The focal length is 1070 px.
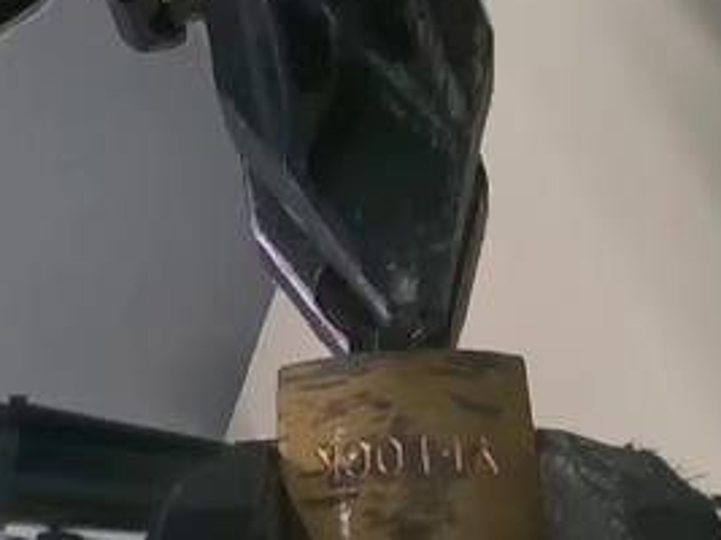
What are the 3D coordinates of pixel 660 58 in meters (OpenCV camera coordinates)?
(0.079, -0.056, 0.290)

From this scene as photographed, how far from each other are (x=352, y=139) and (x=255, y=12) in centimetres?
1.8

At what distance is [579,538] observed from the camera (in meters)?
0.084

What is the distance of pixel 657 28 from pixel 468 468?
0.229 m

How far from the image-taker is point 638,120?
0.295 meters

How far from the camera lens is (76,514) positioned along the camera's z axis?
1.926 feet

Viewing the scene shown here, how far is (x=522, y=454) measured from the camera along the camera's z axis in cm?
9.4

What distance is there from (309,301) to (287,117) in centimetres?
1.9

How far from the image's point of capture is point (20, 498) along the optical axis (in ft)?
1.866

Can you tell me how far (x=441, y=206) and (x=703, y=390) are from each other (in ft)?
0.500

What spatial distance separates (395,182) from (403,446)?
0.092 ft

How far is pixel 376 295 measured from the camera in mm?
108

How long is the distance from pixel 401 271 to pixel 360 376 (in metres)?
0.014

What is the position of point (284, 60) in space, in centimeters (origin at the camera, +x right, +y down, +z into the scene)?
(-0.8, -2.1, 11.0)

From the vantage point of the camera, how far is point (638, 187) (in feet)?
0.942

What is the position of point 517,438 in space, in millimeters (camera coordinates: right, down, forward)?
(14, 15, 95)

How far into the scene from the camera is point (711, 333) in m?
0.243

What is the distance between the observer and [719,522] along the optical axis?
76 mm
